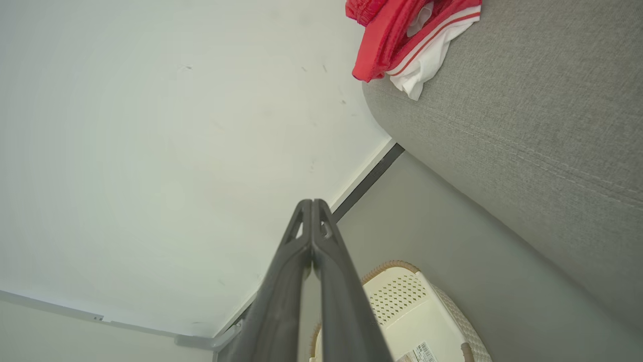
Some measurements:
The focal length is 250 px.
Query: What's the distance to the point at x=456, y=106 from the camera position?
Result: The point at x=456, y=106 lies at roughly 244 mm from the camera.
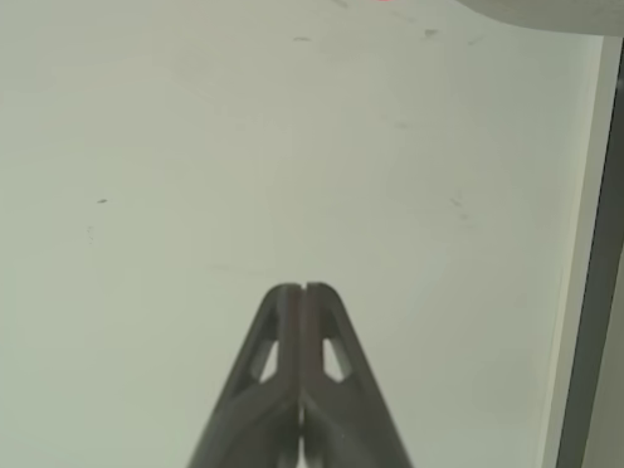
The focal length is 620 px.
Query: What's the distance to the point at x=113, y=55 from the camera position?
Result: The point at x=113, y=55 lies at roughly 588 mm from the camera.
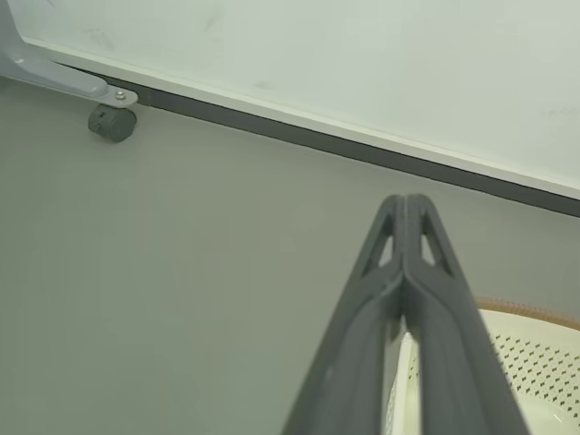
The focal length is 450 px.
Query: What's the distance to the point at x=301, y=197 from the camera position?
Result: The point at x=301, y=197 lies at roughly 724 mm from the camera.
